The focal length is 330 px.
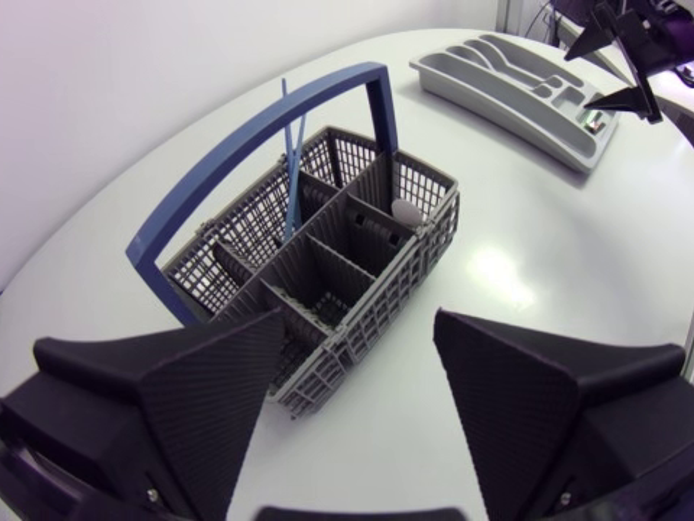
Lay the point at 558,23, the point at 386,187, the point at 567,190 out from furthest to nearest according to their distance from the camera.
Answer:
the point at 558,23, the point at 567,190, the point at 386,187

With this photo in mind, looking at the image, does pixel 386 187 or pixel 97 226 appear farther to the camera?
pixel 97 226

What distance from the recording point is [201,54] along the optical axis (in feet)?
1.650

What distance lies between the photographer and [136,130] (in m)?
0.515

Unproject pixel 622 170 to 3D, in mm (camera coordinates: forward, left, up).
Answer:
(385, -456, 140)

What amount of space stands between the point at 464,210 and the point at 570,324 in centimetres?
18.8

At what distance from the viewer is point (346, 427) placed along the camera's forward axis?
27.3cm

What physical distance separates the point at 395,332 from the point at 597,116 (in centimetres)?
56.9

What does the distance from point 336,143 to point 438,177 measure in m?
0.117

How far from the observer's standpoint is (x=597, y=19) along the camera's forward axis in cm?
22.1

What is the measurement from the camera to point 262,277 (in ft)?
0.782

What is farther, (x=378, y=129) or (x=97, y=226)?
(x=97, y=226)

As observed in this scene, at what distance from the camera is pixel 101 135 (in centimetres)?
46.5

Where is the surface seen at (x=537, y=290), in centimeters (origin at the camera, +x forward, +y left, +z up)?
(31.4, -20.6, -3.6)

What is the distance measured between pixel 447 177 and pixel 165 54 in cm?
56.2

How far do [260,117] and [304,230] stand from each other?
0.103 meters

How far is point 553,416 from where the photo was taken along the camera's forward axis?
45 mm

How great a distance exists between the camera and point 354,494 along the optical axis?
0.781 feet

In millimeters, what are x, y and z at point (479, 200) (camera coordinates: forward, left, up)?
(386, -167, 74)

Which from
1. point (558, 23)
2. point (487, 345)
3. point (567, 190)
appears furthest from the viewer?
point (558, 23)

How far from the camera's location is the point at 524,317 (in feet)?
0.989

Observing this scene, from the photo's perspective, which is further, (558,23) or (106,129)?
(558,23)
